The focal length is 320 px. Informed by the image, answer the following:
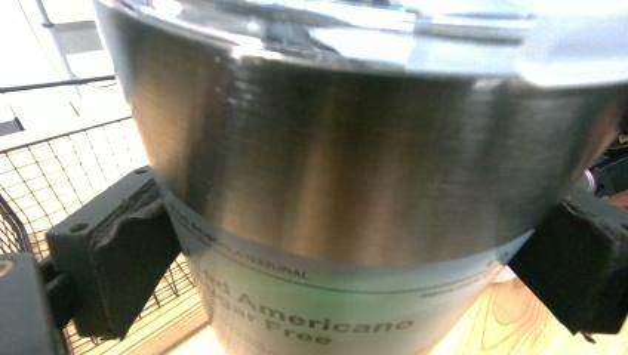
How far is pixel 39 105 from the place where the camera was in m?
1.63

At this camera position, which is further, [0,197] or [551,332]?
[0,197]

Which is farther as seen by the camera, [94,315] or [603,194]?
[603,194]

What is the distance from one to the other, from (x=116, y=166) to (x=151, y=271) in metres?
0.33

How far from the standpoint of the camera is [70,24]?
4.926ft

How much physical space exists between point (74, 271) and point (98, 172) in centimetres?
33.5

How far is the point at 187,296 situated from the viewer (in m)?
0.24

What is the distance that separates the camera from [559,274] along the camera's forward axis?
0.225ft

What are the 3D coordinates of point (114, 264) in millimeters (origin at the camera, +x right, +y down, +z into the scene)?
(-39, 17, 63)

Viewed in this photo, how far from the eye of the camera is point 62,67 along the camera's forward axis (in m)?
1.56

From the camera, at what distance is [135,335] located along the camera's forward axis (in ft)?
0.71

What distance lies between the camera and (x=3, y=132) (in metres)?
1.36

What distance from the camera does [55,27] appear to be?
57.24 inches

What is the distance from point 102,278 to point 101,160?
354 mm

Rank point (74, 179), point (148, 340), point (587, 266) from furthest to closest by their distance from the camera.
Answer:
point (74, 179) → point (148, 340) → point (587, 266)

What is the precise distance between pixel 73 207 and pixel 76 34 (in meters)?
1.70

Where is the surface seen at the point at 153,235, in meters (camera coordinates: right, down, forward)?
(-0.036, 0.013, 0.072)

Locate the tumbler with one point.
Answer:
(356, 169)
